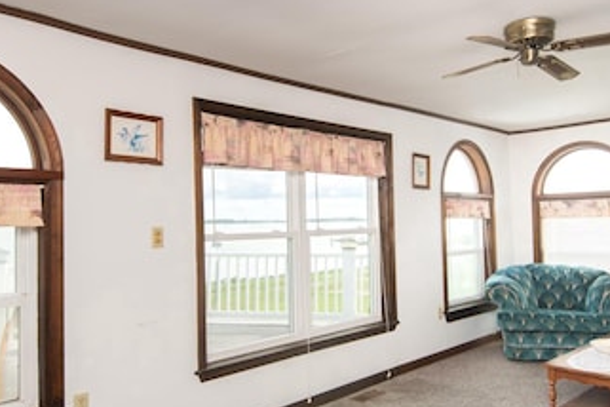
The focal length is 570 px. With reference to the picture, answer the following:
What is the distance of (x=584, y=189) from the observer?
19.8 feet

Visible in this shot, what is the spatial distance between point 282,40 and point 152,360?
6.42ft

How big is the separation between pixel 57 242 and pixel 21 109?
2.20 ft

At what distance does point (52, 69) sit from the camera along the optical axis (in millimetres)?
2979

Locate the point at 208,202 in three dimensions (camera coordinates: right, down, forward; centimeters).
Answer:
(-62, 0, 376)

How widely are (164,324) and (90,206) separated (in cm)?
79

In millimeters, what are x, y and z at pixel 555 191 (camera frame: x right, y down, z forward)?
(2826, -138, 6250)

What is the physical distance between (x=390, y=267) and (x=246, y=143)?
176 cm

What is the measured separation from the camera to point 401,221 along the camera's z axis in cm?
501

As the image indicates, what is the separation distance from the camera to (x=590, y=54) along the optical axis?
3557 mm

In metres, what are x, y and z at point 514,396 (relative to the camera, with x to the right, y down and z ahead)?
(1.56, 1.43, 4.12)

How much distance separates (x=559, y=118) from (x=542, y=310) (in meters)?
1.99

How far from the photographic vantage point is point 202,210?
355cm

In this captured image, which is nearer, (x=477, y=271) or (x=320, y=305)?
(x=320, y=305)

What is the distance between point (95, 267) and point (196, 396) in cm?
102

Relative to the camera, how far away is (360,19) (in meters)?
2.98

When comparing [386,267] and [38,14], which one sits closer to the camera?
[38,14]

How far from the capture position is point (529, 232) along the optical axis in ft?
20.9

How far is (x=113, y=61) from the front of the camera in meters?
3.22

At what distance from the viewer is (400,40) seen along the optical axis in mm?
3307

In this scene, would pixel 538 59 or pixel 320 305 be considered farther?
pixel 320 305

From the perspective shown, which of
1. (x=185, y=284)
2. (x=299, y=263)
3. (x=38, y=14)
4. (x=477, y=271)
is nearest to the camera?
(x=38, y=14)

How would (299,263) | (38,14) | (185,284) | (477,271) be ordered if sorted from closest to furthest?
(38,14) → (185,284) → (299,263) → (477,271)
